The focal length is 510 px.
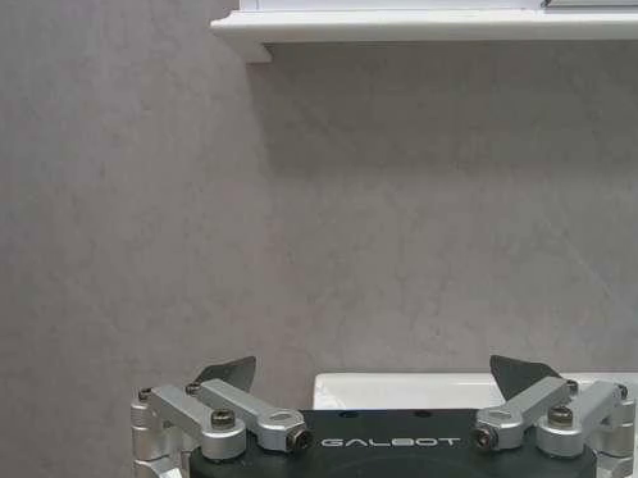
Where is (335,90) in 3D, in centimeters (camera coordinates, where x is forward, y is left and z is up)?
(56.6, -1.9, 16.5)

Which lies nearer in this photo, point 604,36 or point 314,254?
point 604,36

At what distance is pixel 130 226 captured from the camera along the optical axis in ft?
2.009

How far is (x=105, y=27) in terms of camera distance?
0.582 meters

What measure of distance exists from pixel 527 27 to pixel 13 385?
718mm

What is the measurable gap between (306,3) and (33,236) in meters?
0.427

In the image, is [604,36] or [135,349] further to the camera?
[135,349]

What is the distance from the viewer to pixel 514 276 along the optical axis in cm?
57.8

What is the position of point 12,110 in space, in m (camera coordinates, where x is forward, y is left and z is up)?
(0.606, 0.355, 0.148)

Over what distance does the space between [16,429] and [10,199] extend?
11.78 inches

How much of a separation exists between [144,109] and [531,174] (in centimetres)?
44.7

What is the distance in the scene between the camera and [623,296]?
0.571m

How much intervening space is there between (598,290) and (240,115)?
0.463 m

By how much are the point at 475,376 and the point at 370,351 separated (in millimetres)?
129

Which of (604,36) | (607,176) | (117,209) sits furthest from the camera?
(117,209)

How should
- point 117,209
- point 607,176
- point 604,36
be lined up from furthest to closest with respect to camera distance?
1. point 117,209
2. point 607,176
3. point 604,36

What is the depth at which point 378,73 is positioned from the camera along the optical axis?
1.834ft

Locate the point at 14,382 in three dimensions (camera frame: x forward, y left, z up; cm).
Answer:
(65.6, 38.6, -18.3)

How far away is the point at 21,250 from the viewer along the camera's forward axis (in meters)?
0.629

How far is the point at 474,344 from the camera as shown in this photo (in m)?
0.595

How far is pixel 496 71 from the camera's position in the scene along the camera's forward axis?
0.547 metres

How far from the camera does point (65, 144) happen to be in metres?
0.605
